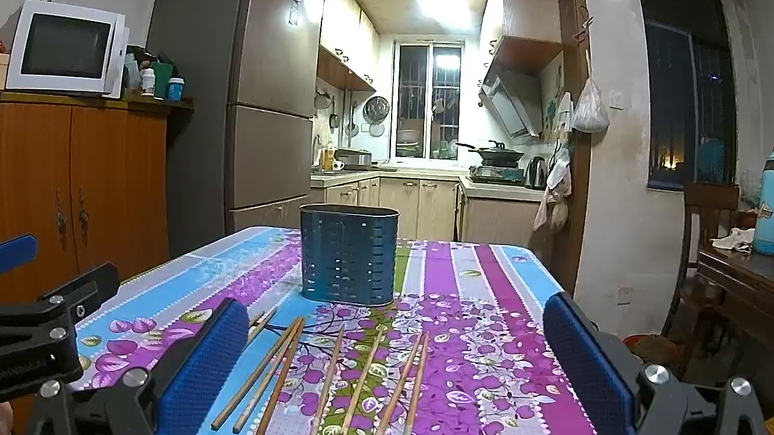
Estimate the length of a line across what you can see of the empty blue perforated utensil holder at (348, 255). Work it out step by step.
Actual size: about 14.3 cm
Edge pixels: (300, 252), (395, 258)
Size in pixels = sqrt((395 - 300)^2 + (258 - 252)^2) = 95 px
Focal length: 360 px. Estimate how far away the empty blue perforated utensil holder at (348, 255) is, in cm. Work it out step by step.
Depth = focal length * actual size / size in pixels = 360 * 14.3 / 95 = 54.2 cm
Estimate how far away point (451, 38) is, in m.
3.649
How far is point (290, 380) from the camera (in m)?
0.321
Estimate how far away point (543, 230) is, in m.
1.837
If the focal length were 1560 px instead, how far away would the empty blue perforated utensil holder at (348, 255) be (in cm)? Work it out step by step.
Depth = focal length * actual size / size in pixels = 1560 * 14.3 / 95 = 234.8 cm
